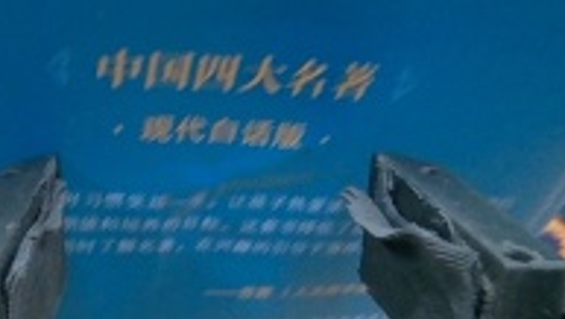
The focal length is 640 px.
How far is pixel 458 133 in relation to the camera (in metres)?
0.112

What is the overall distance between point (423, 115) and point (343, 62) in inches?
0.66

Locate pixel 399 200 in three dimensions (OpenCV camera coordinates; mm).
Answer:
(17, 6, 100)

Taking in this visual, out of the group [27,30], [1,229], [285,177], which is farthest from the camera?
[285,177]

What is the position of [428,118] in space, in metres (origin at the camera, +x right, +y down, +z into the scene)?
(0.022, -0.007, 0.107)

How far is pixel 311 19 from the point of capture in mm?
106

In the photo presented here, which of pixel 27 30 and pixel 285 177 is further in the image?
pixel 285 177

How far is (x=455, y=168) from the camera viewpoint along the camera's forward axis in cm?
12.1

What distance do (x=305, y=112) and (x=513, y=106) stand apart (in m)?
0.035

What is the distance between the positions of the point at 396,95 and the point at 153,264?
59mm

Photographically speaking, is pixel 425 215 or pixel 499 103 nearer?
pixel 425 215

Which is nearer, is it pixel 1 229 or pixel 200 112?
pixel 1 229

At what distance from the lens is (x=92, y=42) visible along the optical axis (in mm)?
96

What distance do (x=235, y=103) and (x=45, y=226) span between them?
0.044 meters

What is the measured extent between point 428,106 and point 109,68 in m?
0.052

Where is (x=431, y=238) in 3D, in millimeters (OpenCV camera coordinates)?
(18, 10, 85)

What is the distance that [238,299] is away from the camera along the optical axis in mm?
148

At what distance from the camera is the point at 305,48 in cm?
10.9

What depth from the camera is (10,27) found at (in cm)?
9.0

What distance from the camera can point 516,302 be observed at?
75 mm

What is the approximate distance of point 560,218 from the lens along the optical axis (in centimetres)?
33.3

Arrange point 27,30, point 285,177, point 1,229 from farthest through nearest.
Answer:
point 285,177, point 27,30, point 1,229
